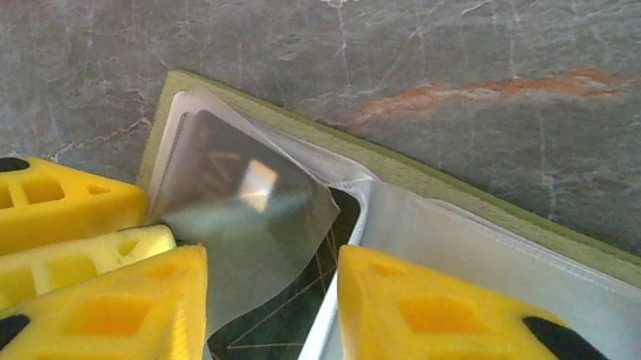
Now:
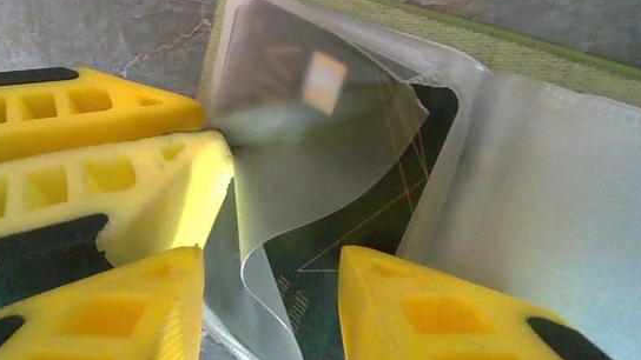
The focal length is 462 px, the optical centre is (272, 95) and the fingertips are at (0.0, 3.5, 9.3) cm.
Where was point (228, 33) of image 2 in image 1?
[172, 134]
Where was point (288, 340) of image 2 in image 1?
out of view
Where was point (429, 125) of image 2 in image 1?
[337, 222]
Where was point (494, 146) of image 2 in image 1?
[383, 237]
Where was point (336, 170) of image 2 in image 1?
[267, 260]
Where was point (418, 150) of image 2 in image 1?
[331, 241]
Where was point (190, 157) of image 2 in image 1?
[144, 251]
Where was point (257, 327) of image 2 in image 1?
out of view
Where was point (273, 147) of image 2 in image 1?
[214, 241]
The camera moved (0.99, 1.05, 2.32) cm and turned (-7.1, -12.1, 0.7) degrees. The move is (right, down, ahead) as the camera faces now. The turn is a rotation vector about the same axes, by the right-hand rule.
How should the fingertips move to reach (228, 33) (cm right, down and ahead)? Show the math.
In image 1: (172, 134)
Lens distortion: small
With the camera's turn undone = (172, 134) rotated by (7.1, 12.1, -0.7) degrees = (271, 77)
Parallax in y = 77 - 33 = 44 px
Pixels from centre = 77 - 95 = -18 px
Depth = (focal length * move down - pixels from centre * move ahead) / parallax = (462 * 1.05 - (-18) * 2.32) / 44 = (485.1 - (-41.76)) / 44 = 526.86 / 44 = 12.0 cm
Right of the camera = (x - centre x) * depth / focal length = (228 - 272) * 12.0 / 462 = -1.1 cm
Down from the camera = (y - centre y) * depth / focal length = (33 - 95) * 12.0 / 462 = -1.6 cm
Offset = (right, down, depth) - fingertips = (-1.1, -1.6, 12.0) - (0.0, 3.5, 9.3) = (-1.1, -5.1, 2.7) cm
Between the fingers? no
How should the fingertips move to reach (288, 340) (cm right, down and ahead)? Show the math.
In image 1: out of view, so can't triangulate
Estimated depth ≈ 11.4 cm
Right of the camera = (x - centre x) * depth / focal length = (288 - 272) * 11.4 / 462 = 0.4 cm
Down from the camera = (y - centre y) * depth / focal length = (340 - 95) * 11.4 / 462 = 6.0 cm
Offset = (right, down, depth) - fingertips = (0.4, 6.0, 11.4) - (0.0, 3.5, 9.3) = (0.4, 2.5, 2.1) cm
Between the fingers? no
